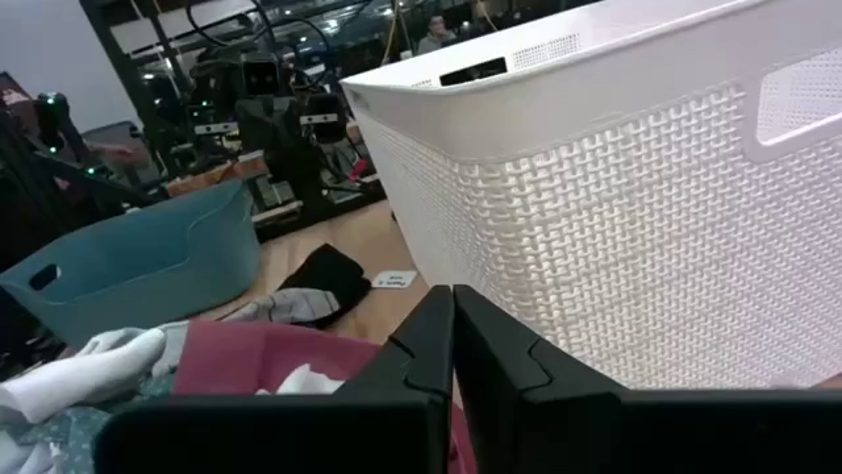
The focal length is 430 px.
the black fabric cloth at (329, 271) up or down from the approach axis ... Down.
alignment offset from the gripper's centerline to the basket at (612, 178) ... Right: 5.3 cm; up: 2.4 cm.
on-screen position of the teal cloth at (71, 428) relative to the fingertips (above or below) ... Below.
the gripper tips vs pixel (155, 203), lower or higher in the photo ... Lower.
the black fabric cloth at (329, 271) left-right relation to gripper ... Left.
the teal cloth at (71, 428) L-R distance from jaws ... Left: 23.3 cm.
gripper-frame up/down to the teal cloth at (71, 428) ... Down: 15.5 cm.
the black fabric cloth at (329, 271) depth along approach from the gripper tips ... 33.9 cm.
